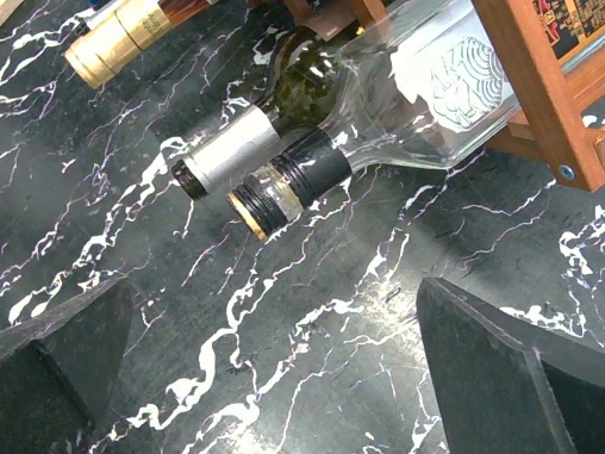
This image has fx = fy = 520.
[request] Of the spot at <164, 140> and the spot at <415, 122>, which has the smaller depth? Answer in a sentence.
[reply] Between the spot at <164, 140> and the spot at <415, 122>, the one more in the foreground is the spot at <415, 122>.
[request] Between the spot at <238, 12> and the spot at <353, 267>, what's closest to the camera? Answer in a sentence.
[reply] Between the spot at <353, 267> and the spot at <238, 12>, the nearer to the camera turns out to be the spot at <353, 267>.
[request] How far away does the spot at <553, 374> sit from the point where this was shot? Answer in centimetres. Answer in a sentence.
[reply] By my estimate, the spot at <553, 374> is 8.0 cm from the camera.
